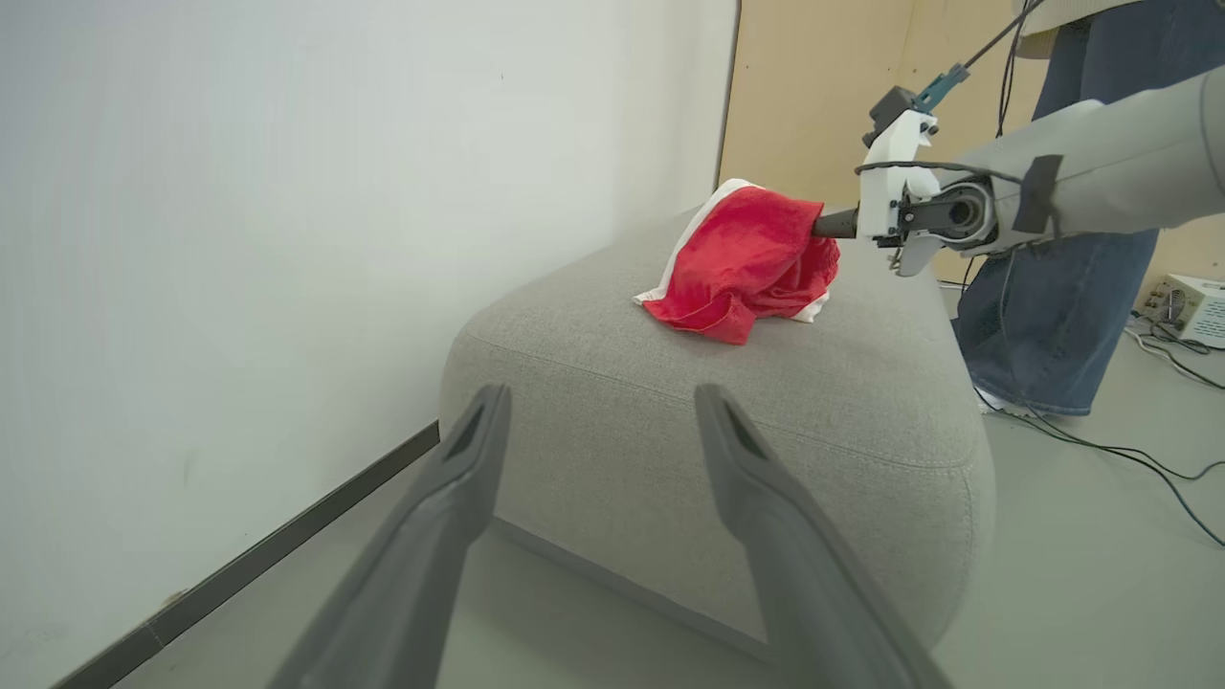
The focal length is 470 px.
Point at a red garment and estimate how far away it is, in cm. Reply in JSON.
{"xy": [754, 271], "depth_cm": 40.7}
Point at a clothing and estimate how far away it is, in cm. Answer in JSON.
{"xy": [1057, 317], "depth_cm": 81.4}
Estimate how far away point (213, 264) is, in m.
0.473
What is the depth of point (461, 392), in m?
0.495
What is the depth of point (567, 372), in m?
0.444
